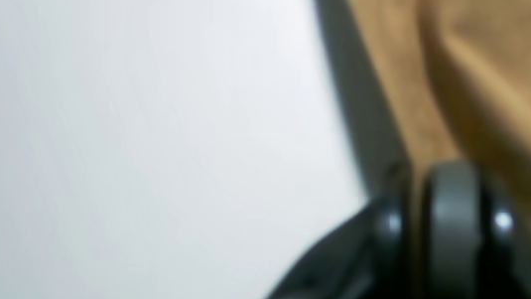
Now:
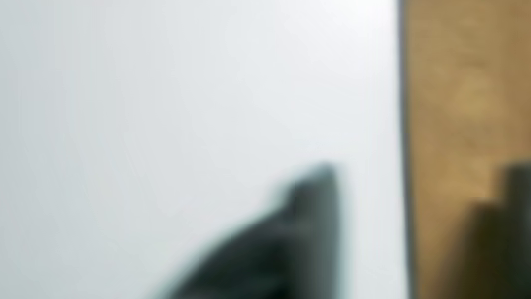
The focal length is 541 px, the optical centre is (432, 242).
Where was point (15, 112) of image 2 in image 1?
out of view
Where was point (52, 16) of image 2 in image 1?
out of view
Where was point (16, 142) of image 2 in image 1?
out of view
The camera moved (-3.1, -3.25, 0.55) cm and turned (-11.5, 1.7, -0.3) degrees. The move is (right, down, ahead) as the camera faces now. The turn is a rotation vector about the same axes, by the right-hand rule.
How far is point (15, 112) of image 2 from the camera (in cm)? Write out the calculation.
In image 1: out of view, so can't triangulate
Depth by eye ≈ 10.2 cm
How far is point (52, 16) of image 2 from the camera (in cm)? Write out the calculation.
In image 1: out of view, so can't triangulate
Depth by eye ≈ 10.2 cm
